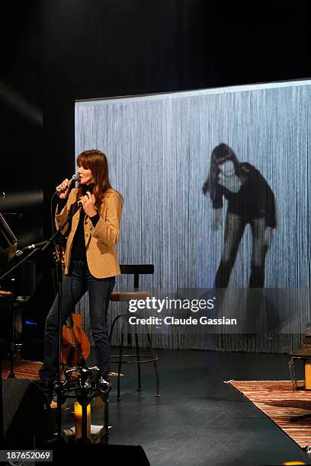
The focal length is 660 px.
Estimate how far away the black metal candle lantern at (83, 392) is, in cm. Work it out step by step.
Edges: (82, 358), (82, 440)
Physical span: about 34.4 cm
Span in the image = 440 - 358 = 82 px
Distance from the camera = focal length * physical span / span in the image = 660 * 34.4 / 82 = 276.9 cm
